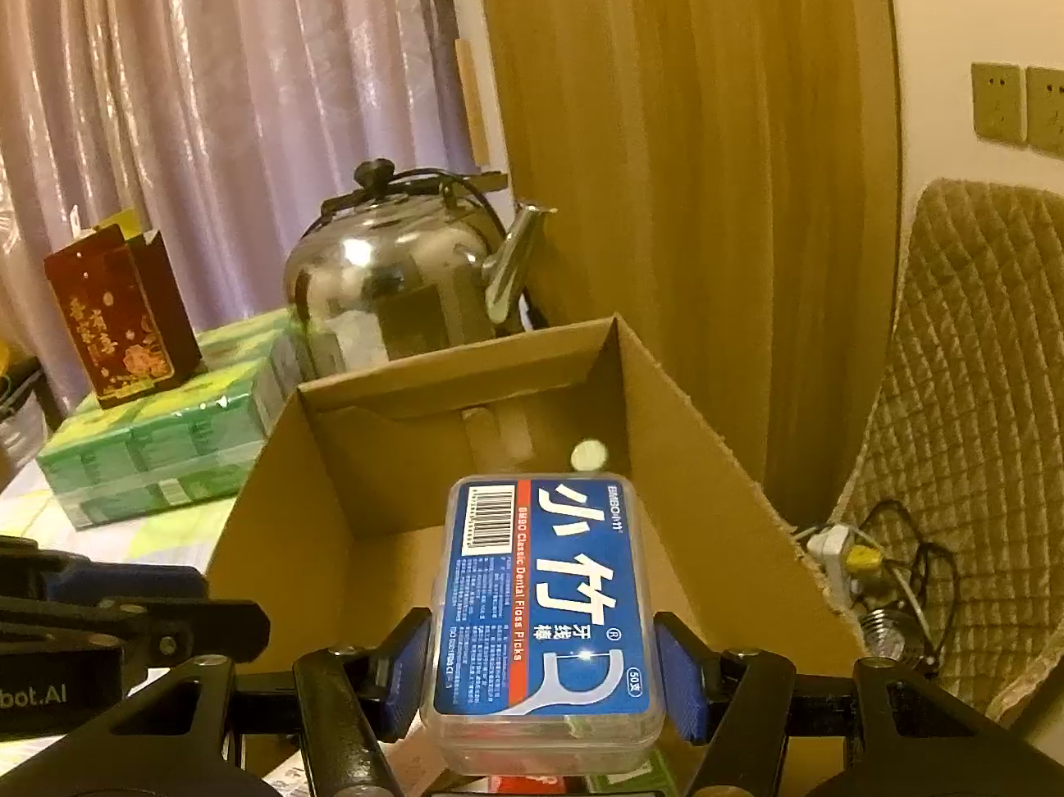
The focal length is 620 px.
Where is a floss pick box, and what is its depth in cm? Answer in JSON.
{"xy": [544, 607], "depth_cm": 13.6}
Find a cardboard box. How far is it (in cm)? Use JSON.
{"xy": [708, 435], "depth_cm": 24.9}
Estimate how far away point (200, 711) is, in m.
0.071
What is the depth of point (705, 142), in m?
0.599
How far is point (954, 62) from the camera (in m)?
0.457
